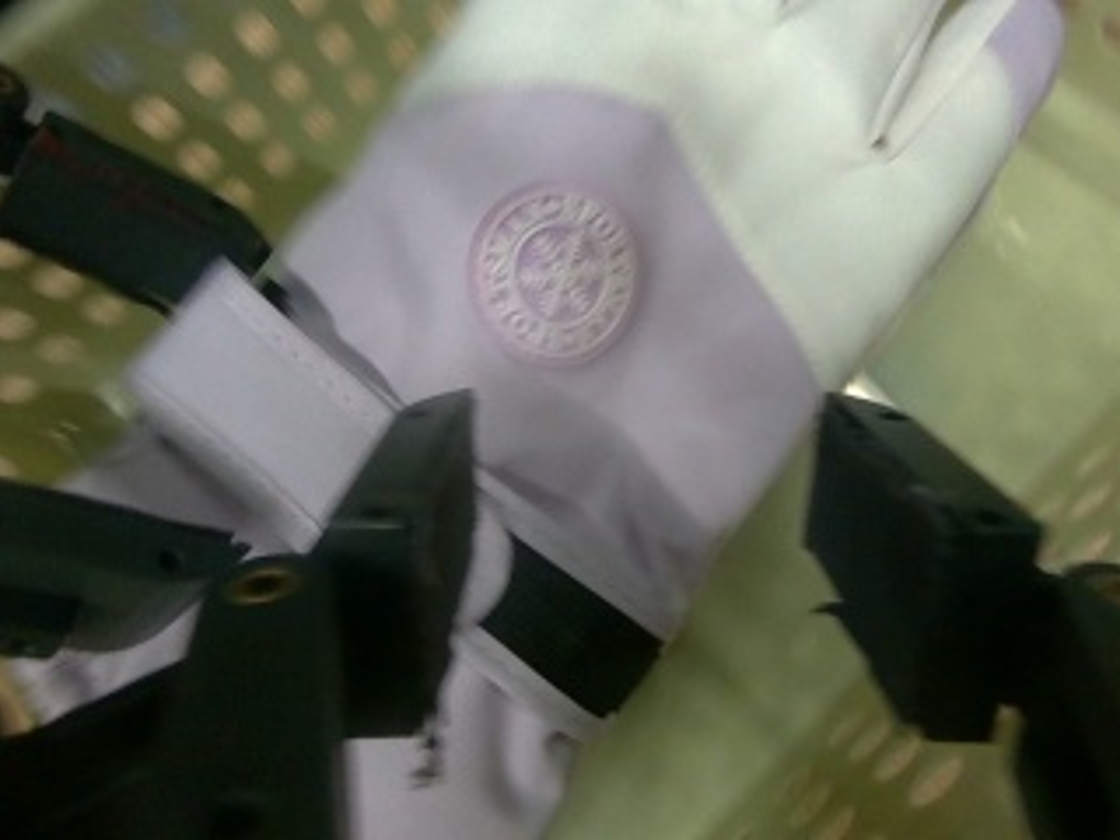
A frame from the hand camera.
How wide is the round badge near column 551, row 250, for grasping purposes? 26 mm.
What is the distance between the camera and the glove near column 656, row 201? 124 mm.
